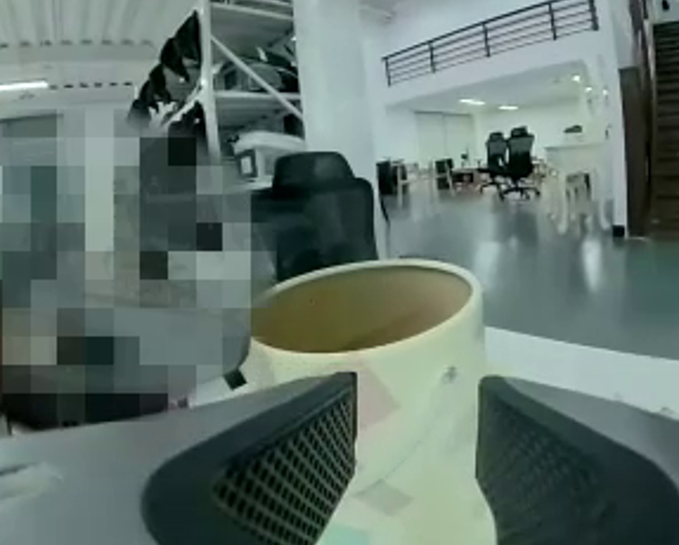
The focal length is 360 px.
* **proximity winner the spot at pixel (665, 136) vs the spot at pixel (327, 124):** The spot at pixel (327, 124).
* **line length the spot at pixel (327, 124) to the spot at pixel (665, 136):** 3.05 meters.
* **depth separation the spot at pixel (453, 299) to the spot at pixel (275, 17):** 1.22 meters.
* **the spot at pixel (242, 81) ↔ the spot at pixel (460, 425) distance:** 1.77 meters.
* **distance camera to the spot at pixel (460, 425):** 0.21 meters.
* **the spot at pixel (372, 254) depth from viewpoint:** 1.48 meters.
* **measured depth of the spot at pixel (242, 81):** 1.57 meters.
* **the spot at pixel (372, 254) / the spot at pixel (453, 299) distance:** 1.19 meters.
